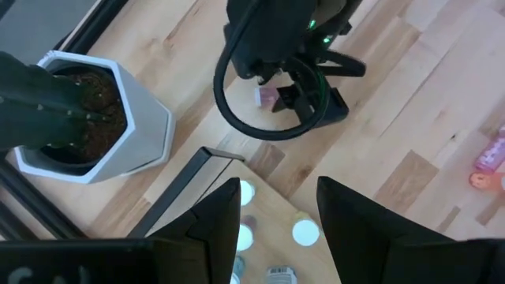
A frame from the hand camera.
Which direction in the camera image, right or left, would you advise sending the gripper so it ends up nearer the white cap seen at (x=305, y=229)?
right
If every pixel's y were replaced by height minus y, which side would the pink-filled bottle seen at (x=491, y=157) land on, right or left?
right
Does hugging the left side of the frame give less or more clearance from the pink-filled bottle seen at (x=491, y=157) than hugging the right side?
more
